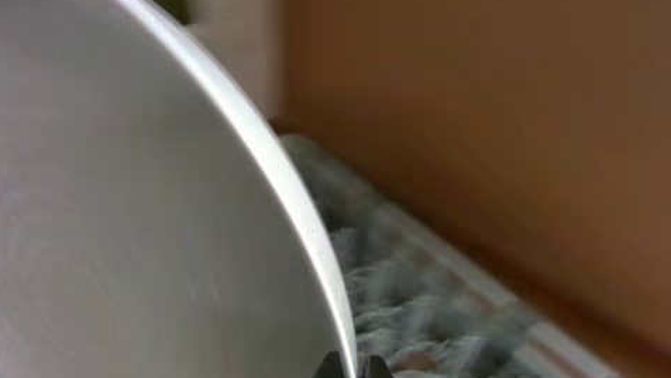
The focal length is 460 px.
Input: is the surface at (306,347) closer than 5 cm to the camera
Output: no
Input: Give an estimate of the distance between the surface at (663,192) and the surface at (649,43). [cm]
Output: I get 12.5 cm.
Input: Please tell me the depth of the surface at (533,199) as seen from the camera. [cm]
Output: The depth is 46.1 cm.
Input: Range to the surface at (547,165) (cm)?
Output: I'd estimate 44.0 cm.
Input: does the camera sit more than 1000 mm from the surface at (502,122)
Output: no
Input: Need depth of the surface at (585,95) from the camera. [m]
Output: 0.396 m or so.
